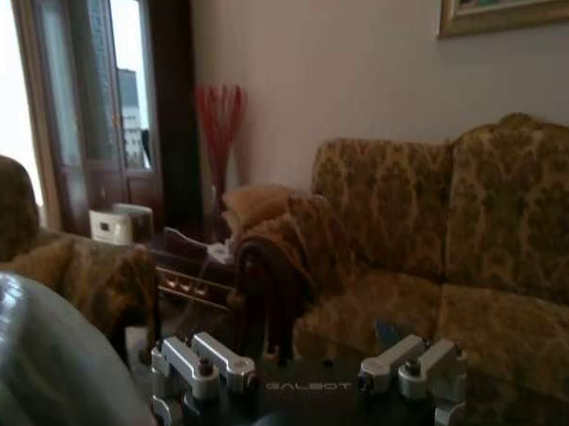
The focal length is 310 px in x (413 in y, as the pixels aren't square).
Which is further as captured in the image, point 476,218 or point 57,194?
point 57,194

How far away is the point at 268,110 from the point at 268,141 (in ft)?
0.56

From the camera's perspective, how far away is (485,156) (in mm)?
1489

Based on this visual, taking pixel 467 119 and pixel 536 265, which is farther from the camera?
pixel 467 119

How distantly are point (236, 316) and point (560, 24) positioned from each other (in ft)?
6.38

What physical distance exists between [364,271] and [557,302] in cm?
81.7

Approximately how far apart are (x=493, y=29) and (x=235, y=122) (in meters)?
1.64

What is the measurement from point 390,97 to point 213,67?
4.581 ft

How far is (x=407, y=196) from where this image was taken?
5.349ft

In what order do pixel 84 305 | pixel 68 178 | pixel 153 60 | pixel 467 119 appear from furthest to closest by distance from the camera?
pixel 68 178, pixel 153 60, pixel 467 119, pixel 84 305

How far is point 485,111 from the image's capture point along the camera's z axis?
1.70m

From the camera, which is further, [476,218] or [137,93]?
[137,93]

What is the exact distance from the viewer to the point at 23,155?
2848 mm

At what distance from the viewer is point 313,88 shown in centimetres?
212.1

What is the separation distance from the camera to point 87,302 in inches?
41.75

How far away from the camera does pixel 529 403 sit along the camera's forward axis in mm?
904

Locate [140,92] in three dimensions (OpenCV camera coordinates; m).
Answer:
(-1.108, -0.694, 2.368)

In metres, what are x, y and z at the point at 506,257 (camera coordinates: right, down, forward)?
(1.023, 0.155, 1.414)

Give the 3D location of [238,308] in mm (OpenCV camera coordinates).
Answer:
(-221, 349, 1487)

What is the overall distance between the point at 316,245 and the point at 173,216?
146.8 centimetres

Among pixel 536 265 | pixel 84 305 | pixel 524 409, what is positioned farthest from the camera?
pixel 536 265

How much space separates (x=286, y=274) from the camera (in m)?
1.34

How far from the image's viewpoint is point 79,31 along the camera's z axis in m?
2.59
